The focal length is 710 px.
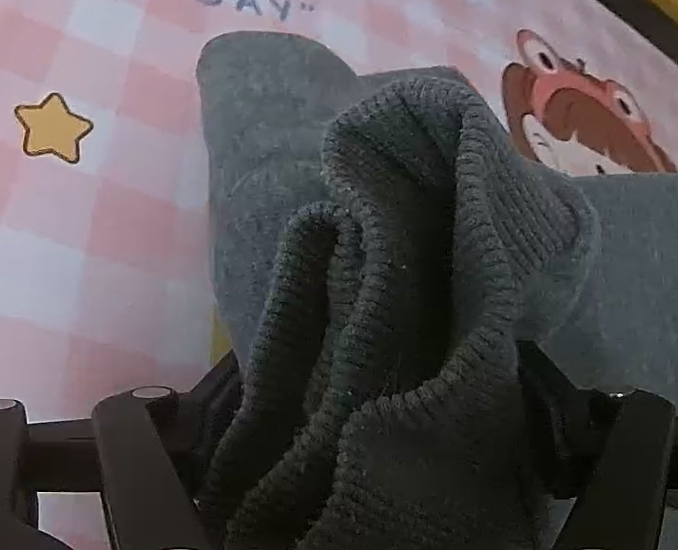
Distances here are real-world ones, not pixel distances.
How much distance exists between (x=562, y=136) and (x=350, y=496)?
0.327 metres

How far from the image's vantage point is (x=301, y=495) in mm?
118

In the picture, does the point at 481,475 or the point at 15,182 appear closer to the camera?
the point at 481,475

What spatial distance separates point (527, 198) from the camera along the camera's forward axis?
0.431 ft

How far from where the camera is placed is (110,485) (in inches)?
3.10

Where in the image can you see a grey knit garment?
[634, 273]

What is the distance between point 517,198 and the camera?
130 millimetres

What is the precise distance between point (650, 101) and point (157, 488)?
53.1cm

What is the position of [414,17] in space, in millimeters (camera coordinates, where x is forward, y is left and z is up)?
(353, -39, 134)

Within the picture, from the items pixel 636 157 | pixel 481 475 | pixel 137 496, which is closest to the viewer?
pixel 137 496

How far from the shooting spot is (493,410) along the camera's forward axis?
116 mm

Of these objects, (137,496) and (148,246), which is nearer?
(137,496)

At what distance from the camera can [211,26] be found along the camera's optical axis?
0.866 ft

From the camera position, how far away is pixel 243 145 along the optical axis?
0.524 ft

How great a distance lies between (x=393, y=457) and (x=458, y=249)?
38mm

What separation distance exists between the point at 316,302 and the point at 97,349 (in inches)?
3.50

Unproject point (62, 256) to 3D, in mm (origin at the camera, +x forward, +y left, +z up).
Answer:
(191, 78, 4)

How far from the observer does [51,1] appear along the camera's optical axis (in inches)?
8.75
